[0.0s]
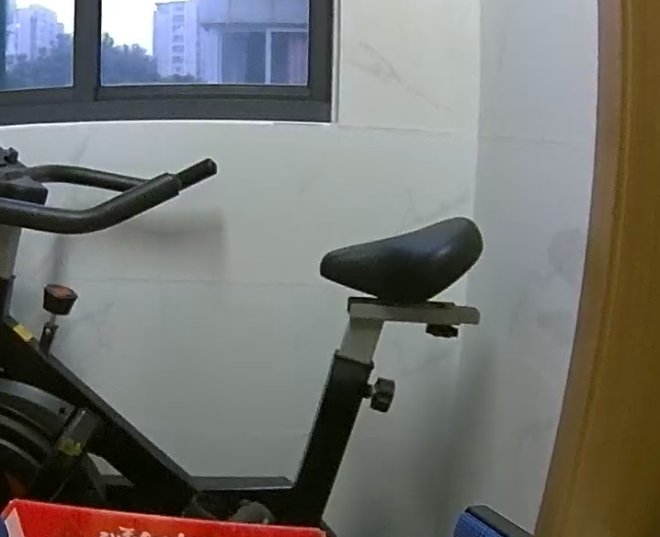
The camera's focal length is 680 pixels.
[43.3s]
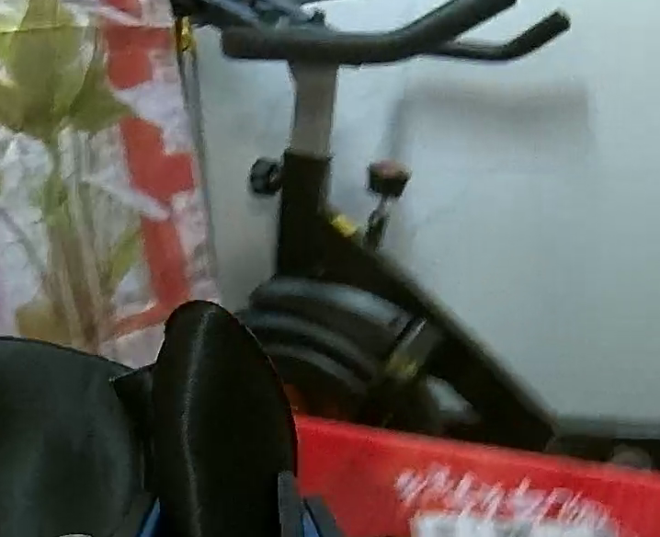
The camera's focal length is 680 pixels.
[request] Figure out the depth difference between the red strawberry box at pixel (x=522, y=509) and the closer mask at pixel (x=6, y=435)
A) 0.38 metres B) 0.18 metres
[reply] B
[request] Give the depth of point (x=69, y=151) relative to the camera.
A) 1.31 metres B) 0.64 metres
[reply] B
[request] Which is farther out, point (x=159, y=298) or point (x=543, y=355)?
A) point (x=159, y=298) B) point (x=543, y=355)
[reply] B
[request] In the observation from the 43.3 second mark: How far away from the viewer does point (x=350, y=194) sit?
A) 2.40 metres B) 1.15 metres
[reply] B
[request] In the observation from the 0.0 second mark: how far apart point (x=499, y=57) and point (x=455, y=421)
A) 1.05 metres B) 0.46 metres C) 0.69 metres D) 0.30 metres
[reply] C
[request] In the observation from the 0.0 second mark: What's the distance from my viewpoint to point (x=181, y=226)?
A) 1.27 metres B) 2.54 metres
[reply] A
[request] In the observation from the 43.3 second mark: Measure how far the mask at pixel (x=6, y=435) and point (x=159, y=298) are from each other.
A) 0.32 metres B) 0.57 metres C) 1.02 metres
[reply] B
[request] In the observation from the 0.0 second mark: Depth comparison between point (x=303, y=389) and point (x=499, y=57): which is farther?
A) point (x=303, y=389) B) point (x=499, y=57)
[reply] A
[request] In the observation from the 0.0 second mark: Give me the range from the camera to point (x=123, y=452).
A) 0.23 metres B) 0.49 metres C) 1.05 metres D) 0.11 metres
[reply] C
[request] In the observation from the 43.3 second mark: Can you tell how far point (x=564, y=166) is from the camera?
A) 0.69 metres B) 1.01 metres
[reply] B
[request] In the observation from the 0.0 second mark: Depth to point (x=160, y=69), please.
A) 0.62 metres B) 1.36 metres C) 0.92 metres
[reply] B
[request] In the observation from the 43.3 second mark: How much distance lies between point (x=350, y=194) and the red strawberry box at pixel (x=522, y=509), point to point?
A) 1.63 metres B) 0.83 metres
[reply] B
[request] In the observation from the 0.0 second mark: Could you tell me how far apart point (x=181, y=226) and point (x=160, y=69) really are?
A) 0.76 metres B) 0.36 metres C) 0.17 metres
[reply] B
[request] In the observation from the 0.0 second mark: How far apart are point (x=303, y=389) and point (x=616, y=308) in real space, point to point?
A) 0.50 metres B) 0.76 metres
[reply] B
